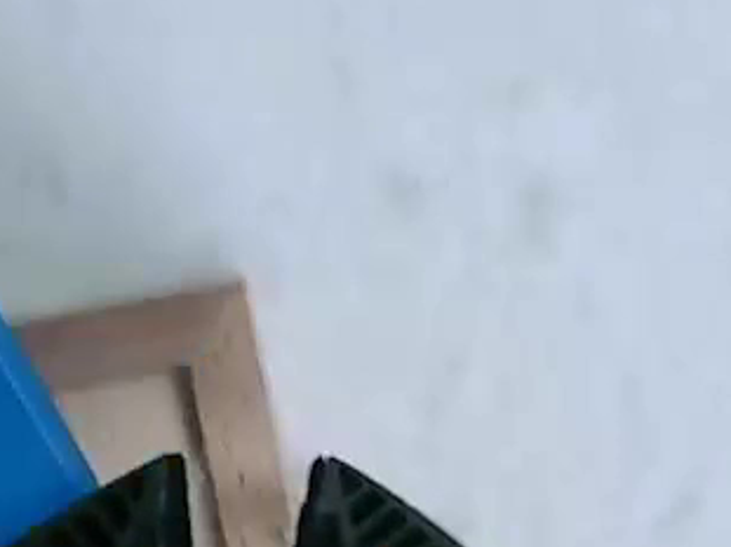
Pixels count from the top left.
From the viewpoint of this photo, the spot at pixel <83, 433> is 152mm away.
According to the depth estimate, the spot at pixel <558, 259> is 153mm from the camera.
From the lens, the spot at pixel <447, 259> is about 152mm away.
